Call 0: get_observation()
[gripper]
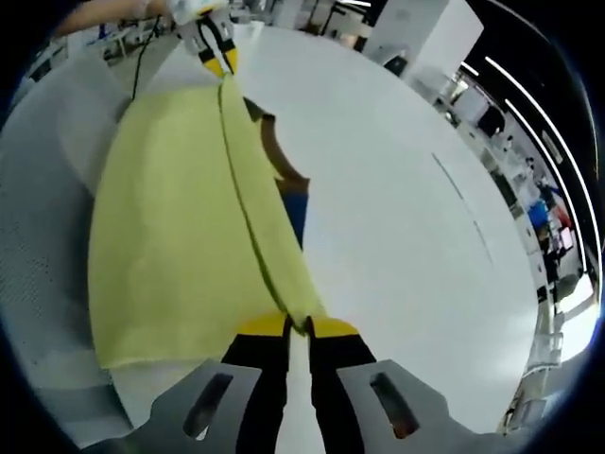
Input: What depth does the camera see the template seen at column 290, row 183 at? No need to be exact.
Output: 19cm
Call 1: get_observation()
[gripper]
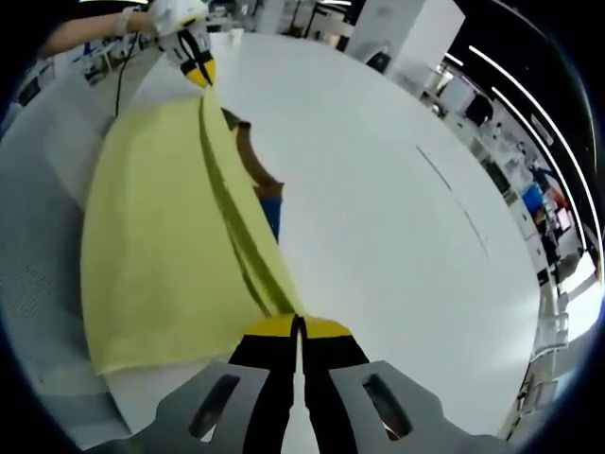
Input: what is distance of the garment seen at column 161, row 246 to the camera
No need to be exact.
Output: 13cm
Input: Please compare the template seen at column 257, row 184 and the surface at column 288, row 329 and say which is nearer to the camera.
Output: the surface at column 288, row 329
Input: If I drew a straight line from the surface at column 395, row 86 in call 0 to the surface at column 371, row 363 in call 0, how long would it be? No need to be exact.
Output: 98cm
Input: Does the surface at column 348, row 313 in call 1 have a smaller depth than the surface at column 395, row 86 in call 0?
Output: yes
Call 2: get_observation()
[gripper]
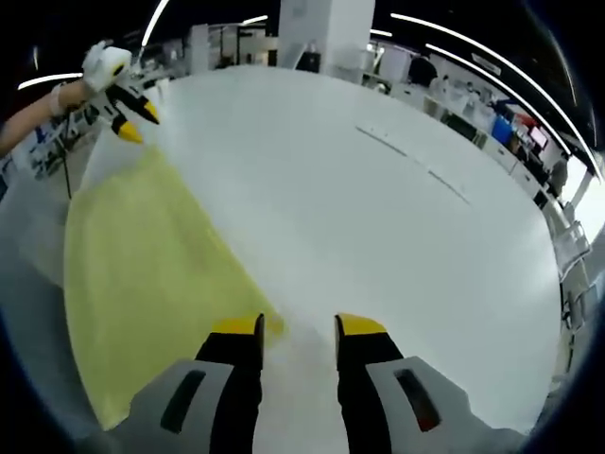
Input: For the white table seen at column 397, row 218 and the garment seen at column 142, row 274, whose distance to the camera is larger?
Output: the white table
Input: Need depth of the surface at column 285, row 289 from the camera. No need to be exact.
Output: 15cm
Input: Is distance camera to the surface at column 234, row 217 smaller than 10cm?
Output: no
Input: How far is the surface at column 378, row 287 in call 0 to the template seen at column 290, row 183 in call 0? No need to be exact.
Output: 12cm
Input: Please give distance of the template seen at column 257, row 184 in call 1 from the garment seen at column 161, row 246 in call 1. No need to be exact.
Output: 11cm
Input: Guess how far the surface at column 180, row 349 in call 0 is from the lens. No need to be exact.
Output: 9cm
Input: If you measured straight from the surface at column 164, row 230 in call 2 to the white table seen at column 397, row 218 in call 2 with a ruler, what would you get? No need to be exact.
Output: 26cm
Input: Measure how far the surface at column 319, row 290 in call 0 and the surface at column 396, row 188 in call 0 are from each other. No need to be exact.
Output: 18cm
